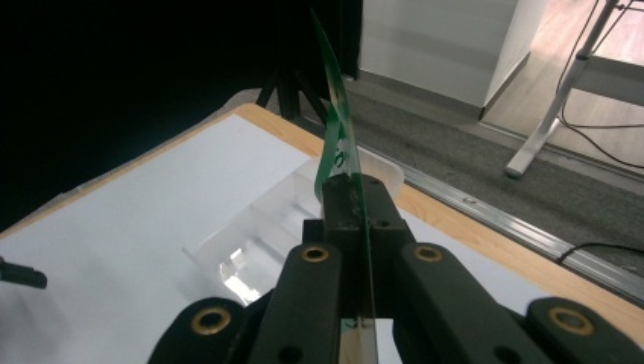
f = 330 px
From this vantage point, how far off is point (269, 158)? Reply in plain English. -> It's roughly 55.5 cm from the lens.
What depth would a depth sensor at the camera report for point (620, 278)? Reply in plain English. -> Roughly 105.5 cm.
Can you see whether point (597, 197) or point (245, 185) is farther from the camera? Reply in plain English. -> I'd go with point (597, 197).
